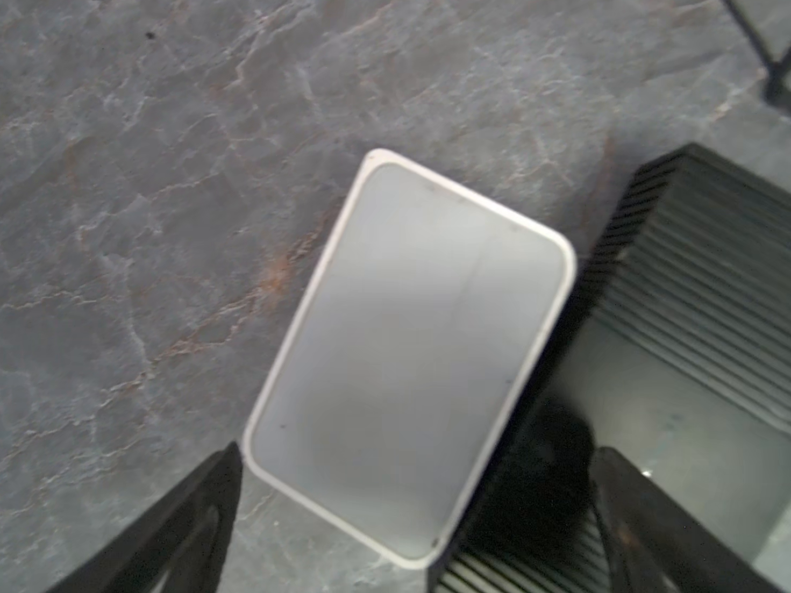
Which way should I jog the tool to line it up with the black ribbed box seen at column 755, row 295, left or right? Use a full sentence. To grasp the black ribbed box seen at column 755, row 295, the jaws have to slide right.
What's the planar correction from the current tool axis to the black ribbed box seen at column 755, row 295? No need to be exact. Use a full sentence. It's 0.09m to the right and 0.04m up in the gripper's frame.
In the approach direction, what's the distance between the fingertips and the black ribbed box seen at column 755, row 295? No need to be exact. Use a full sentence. Ignoring sideways offset, the black ribbed box seen at column 755, row 295 is ahead of the fingertips along the gripper's axis by 0.02m.
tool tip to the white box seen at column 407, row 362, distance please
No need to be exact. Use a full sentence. The white box seen at column 407, row 362 sits 0.03m from the gripper's fingertips.
